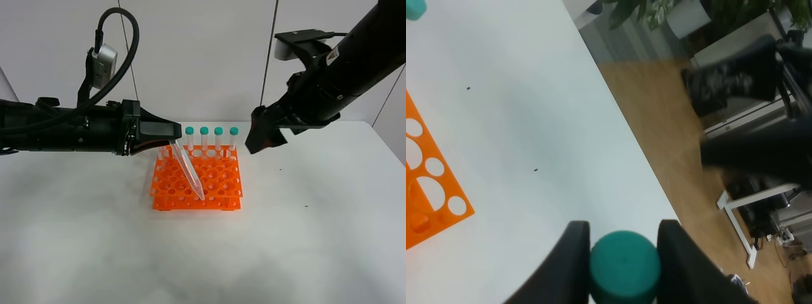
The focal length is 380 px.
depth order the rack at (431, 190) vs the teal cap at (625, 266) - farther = The rack
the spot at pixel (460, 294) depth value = 32.2 centimeters
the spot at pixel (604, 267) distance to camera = 10.3 centimeters
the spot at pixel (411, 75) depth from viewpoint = 37.4 centimeters
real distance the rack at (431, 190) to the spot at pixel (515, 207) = 9.2 centimeters
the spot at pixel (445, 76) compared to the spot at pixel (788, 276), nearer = The spot at pixel (445, 76)
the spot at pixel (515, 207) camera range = 40.9 centimeters
